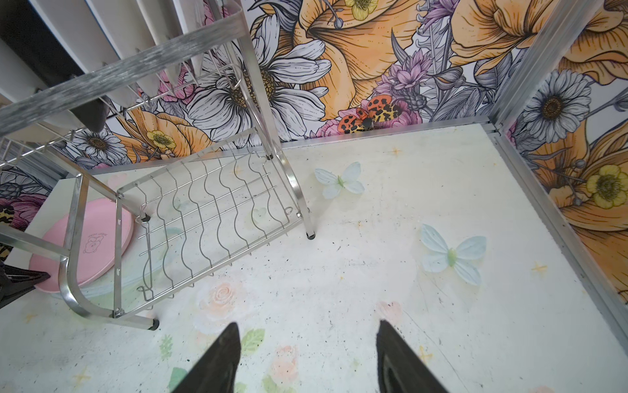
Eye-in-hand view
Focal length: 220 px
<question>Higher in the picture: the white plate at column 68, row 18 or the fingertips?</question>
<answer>the white plate at column 68, row 18</answer>
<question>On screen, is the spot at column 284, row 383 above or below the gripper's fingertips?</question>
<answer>below</answer>
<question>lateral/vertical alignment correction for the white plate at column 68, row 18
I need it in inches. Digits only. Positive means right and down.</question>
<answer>-5.5, -4.8</answer>
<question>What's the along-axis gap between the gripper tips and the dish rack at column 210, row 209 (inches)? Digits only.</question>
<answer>14.7</answer>
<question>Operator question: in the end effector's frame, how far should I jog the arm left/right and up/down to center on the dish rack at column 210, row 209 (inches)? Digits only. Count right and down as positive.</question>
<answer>-8.3, 5.3</answer>
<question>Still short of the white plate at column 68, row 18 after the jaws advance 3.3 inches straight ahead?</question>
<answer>yes</answer>
